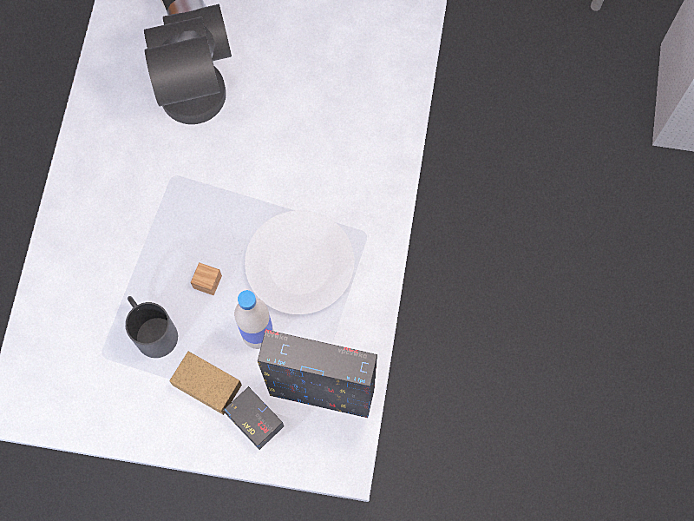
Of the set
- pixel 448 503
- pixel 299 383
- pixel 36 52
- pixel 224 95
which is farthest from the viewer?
pixel 36 52

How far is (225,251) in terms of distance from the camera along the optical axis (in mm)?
2115

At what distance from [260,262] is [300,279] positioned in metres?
0.082

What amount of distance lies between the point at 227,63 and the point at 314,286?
507mm

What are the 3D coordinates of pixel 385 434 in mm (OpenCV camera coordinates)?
(92, 413, 2624)

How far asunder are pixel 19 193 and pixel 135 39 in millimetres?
748

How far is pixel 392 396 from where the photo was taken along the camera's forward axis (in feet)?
8.704

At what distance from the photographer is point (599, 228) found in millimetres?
2783

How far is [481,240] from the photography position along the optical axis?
9.106 ft

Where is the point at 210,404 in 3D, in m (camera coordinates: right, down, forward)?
(-0.245, 0.257, 1.980)

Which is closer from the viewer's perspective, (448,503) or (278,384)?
(278,384)

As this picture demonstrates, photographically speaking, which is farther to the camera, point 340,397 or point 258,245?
point 258,245

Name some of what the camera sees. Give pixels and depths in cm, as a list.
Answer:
- box (317, 372): 175.1 cm
- bottle (252, 319): 189.7 cm

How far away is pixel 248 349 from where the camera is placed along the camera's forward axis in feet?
6.739

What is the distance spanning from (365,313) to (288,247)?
0.647 ft

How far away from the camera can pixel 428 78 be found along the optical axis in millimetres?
2227

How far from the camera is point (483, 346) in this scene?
2.690 meters

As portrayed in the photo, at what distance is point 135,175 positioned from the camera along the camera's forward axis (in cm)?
216.5
